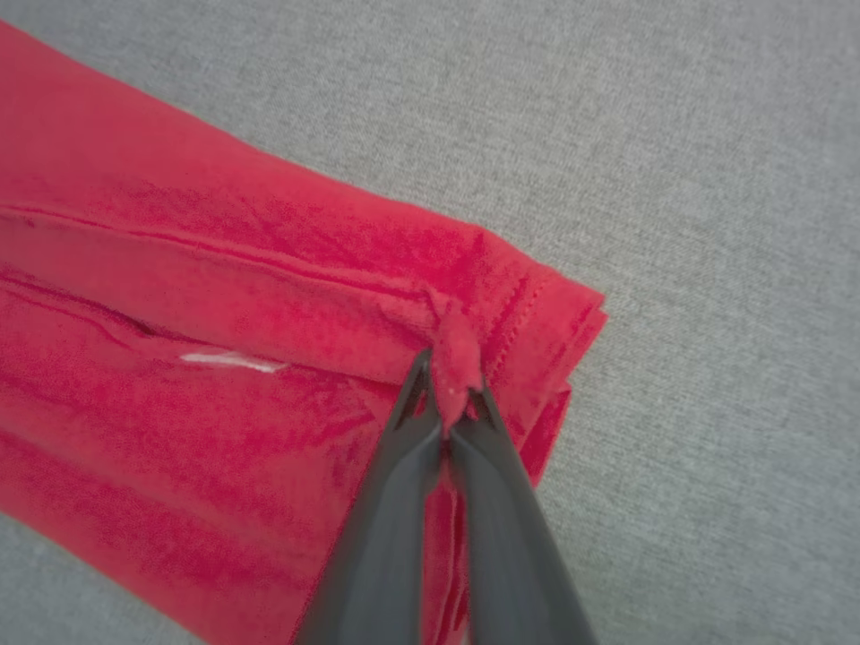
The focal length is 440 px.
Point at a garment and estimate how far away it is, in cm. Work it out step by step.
Pixel: (151, 307)
Edge pixels: (65, 546), (240, 142)
Span in the image = √((240 − 65)² + (546 − 142)²) = 440 px
True span ≈ 13.0 cm
Depth = focal length × true span ÷ span in the image = 440 × 13.0 ÷ 440 = 13.0 cm
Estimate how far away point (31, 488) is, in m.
0.13
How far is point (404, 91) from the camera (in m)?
0.15
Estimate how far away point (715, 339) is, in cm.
12.9
